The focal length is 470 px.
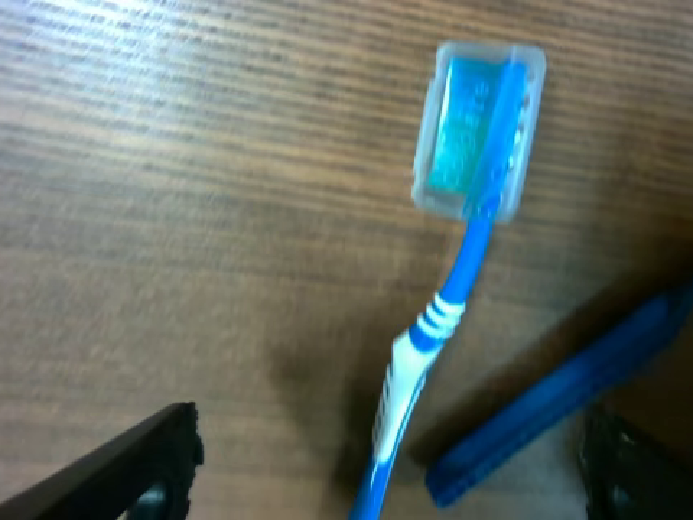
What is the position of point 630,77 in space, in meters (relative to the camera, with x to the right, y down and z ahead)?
(0.069, -0.044, 0.106)

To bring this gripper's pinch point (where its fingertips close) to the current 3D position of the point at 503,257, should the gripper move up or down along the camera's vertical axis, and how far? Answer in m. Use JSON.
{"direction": "up", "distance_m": 0.035}

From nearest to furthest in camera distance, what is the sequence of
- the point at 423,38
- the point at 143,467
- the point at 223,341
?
1. the point at 143,467
2. the point at 423,38
3. the point at 223,341

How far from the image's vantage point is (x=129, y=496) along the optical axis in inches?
2.95

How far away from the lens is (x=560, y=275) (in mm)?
123

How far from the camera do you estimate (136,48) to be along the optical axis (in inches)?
4.25

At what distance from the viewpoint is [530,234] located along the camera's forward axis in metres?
0.120

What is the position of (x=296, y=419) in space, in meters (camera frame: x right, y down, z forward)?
(-0.014, 0.047, 0.139)

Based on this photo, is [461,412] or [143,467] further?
[461,412]

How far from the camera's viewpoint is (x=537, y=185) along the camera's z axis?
0.115m

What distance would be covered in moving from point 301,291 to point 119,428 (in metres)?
0.069

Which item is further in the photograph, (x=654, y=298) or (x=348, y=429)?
(x=348, y=429)

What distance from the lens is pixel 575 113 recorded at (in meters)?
0.110

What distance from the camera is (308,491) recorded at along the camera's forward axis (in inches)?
5.86

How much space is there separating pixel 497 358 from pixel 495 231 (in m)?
0.038

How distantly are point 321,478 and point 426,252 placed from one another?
0.080 metres

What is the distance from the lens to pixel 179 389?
13.7 centimetres

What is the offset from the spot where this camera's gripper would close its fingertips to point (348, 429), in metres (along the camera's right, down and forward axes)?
(-0.008, 0.017, 0.045)

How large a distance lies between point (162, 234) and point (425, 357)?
0.239 feet

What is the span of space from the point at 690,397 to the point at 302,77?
145 mm

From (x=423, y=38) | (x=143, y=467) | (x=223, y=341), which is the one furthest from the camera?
(x=223, y=341)

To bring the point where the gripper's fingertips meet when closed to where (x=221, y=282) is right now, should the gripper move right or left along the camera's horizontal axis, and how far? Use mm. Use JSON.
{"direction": "left", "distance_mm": 41}

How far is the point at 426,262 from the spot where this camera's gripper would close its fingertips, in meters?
0.045

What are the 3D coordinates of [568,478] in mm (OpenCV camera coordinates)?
(72, 71, 144)

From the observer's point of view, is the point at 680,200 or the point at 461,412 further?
the point at 461,412

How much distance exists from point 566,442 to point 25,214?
0.535 ft

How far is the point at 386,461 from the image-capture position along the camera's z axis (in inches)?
5.18
